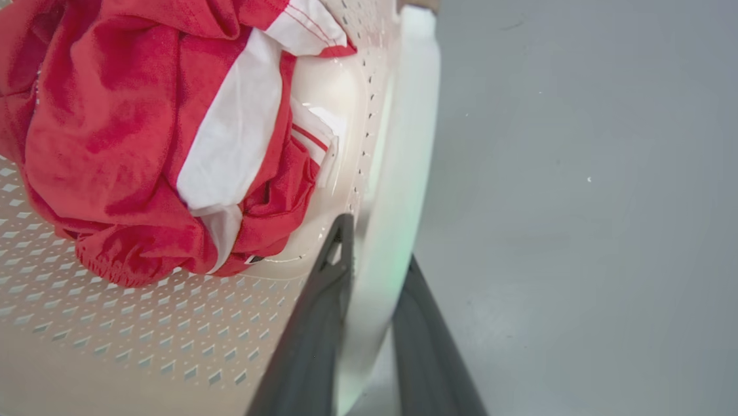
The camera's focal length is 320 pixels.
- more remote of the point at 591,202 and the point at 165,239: The point at 591,202
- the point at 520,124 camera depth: 25.0 cm
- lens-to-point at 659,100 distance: 23.6 cm
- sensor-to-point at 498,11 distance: 23.6 cm
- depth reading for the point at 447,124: 25.7 cm
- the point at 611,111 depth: 24.1 cm
